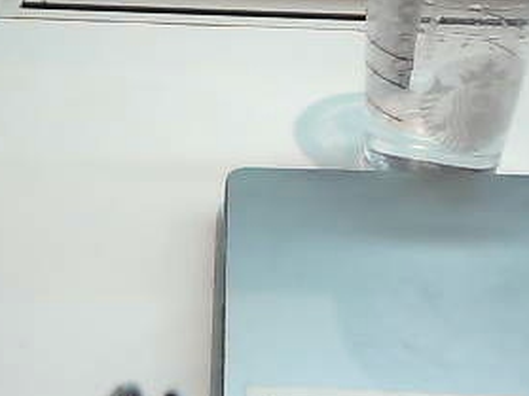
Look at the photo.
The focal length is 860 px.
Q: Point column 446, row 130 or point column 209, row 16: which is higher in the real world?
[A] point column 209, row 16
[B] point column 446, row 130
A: B
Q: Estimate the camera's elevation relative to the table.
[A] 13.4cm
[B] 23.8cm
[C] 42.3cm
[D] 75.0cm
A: B
